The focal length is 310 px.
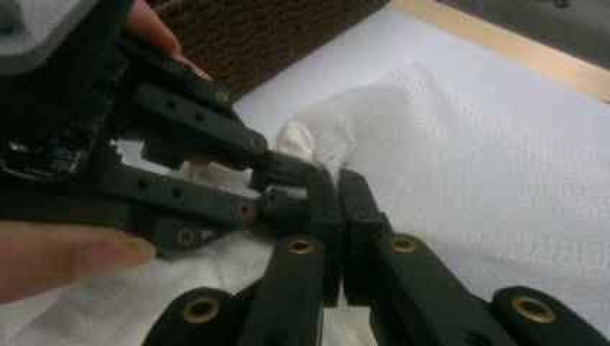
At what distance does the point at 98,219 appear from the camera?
79mm

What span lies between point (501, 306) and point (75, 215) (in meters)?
0.101

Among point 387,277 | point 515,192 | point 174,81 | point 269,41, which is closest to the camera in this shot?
point 387,277

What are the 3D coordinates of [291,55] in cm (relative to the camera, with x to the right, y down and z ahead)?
(-1.5, -13.3, 35.4)

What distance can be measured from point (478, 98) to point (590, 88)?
12.2cm

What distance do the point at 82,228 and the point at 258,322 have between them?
0.050 meters

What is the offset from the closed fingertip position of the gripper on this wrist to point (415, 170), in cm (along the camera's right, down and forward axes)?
(8.1, -0.8, 14.2)

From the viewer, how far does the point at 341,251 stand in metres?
0.098

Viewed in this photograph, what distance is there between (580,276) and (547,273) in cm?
2.1

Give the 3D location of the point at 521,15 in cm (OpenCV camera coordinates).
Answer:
(104.6, -75.8, 149.5)

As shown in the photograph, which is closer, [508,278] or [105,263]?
[105,263]

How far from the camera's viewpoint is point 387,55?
14.63 inches

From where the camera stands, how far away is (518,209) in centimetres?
23.7

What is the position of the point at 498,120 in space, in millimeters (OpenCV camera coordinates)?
(184, -49, 295)

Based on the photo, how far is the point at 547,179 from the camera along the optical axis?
255 millimetres

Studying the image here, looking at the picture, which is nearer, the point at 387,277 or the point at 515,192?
the point at 387,277

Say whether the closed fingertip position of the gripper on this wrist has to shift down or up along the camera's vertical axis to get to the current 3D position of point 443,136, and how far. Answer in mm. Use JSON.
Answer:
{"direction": "up", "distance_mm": 39}

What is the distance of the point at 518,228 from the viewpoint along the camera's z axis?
0.226m

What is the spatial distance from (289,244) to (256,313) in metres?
0.026

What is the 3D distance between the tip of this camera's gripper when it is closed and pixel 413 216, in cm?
13.9

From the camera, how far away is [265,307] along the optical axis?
65 millimetres

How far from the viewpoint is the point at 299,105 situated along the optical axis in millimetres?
329

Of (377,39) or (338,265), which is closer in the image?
(338,265)

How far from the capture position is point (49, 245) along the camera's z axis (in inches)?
2.77

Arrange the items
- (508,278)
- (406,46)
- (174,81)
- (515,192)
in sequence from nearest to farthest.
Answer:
(174,81) < (508,278) < (515,192) < (406,46)

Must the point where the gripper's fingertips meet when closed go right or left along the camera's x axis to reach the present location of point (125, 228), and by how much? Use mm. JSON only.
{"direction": "left", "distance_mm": 57}

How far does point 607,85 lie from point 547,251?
9.51 inches
